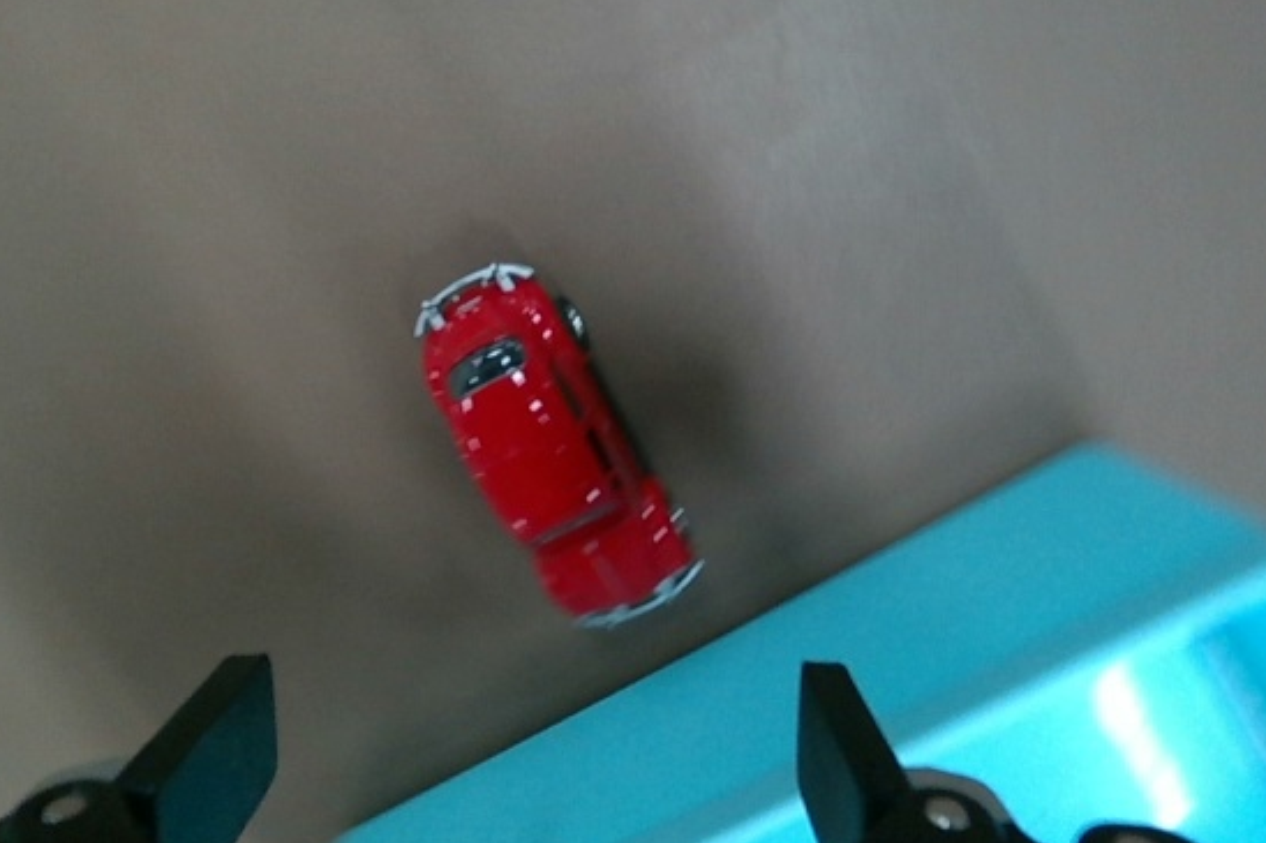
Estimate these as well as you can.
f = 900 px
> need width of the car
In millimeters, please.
approx. 47 millimetres
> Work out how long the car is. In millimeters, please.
approx. 115 millimetres
